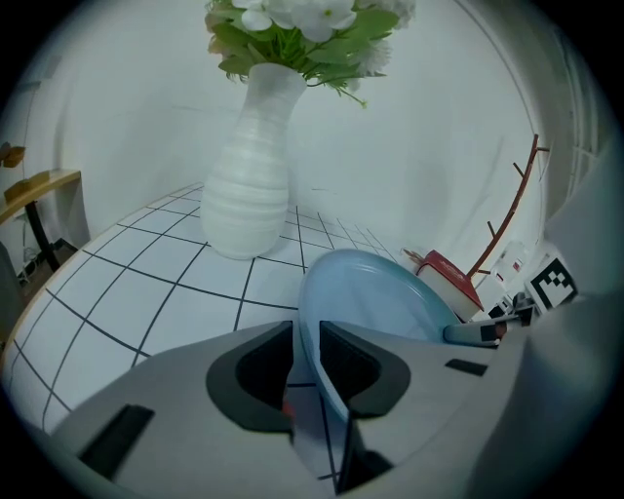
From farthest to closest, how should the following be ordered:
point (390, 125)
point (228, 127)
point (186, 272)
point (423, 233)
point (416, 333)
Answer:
point (423, 233) > point (390, 125) > point (228, 127) > point (416, 333) > point (186, 272)

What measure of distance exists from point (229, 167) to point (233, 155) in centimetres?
1.1

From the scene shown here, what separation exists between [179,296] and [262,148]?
0.505 feet

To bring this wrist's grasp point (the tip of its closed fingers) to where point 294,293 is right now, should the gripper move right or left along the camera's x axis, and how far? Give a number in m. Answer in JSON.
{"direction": "left", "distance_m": 0.023}

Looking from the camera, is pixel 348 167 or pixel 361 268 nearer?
pixel 361 268

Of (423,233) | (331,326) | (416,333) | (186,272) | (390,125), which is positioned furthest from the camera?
(423,233)

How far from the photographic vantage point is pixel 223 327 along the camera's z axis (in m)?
0.10

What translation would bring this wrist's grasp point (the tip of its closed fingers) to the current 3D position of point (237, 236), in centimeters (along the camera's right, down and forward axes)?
(-8.3, -6.6, 3.5)

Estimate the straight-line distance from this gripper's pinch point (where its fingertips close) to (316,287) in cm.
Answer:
4.0

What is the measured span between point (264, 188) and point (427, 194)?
2.072ft

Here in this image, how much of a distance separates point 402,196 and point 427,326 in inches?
18.29

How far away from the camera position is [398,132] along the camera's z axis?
0.34 meters

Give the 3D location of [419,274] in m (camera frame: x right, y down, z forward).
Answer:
(0.247, 0.057, 0.278)

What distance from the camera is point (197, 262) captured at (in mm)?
142

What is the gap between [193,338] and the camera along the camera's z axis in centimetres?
8.4

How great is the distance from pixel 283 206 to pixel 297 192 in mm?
305

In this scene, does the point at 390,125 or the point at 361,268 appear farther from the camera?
the point at 390,125

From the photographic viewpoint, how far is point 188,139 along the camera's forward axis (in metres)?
0.30

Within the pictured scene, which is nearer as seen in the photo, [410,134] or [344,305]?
[344,305]

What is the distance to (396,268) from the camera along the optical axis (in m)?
0.21

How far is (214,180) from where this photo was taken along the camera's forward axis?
0.12m

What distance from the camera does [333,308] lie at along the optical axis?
14.6 cm

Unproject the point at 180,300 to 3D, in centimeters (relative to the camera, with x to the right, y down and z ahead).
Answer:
(-11.3, 4.6, 10.2)

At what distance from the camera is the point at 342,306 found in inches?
5.97

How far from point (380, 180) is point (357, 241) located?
0.25 metres

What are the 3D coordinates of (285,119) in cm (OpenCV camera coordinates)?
(-2.2, -12.1, 11.0)

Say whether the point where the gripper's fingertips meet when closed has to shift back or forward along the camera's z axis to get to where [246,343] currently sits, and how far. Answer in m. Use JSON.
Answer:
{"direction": "back", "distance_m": 0.041}
